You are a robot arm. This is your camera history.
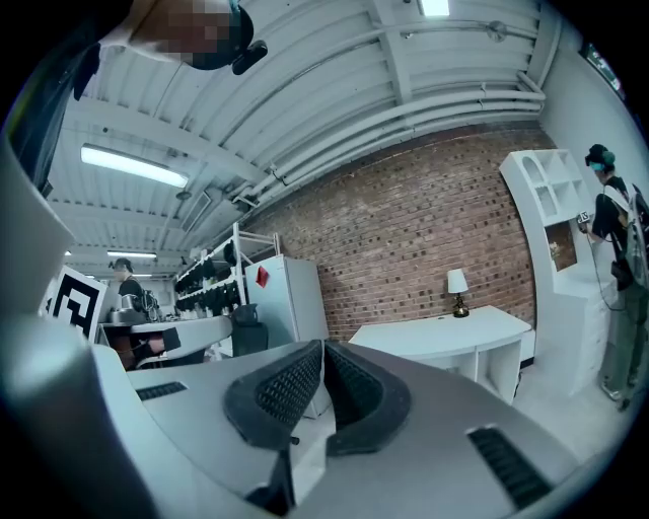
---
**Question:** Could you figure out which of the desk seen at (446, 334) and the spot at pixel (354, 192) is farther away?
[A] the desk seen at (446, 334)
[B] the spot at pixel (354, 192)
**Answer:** [B] the spot at pixel (354, 192)

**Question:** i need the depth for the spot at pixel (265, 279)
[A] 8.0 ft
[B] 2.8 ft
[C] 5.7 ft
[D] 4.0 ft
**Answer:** [D] 4.0 ft

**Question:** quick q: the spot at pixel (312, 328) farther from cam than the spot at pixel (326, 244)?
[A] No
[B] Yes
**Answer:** [A] No

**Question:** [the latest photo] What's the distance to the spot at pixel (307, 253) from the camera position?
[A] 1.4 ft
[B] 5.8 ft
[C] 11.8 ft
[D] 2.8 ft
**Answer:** [B] 5.8 ft

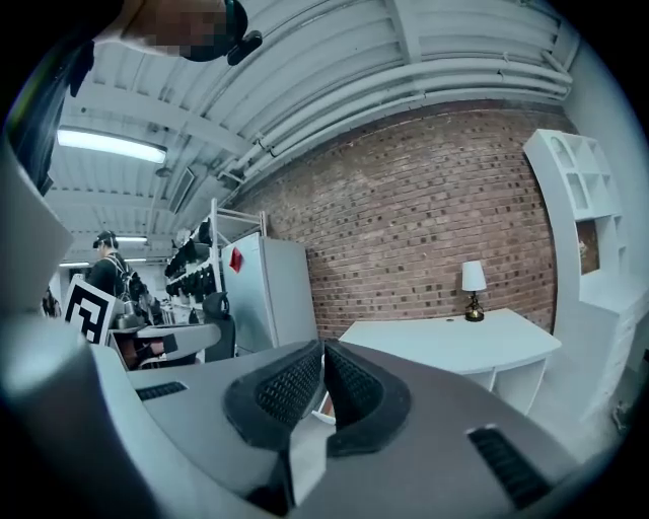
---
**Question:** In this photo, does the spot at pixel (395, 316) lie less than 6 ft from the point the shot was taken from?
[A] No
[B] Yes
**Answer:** [B] Yes

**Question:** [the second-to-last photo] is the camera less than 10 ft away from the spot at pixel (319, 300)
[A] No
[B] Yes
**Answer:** [B] Yes

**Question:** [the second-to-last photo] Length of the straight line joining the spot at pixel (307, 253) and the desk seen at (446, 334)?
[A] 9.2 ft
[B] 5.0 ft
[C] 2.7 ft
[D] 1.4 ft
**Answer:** [B] 5.0 ft

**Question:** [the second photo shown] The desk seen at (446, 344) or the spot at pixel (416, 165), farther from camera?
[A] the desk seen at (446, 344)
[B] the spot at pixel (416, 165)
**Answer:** [B] the spot at pixel (416, 165)

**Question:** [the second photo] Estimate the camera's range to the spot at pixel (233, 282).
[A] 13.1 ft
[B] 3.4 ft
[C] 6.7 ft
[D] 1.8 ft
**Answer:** [B] 3.4 ft

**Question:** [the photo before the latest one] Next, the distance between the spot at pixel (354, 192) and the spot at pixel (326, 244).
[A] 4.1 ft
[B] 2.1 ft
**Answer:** [B] 2.1 ft

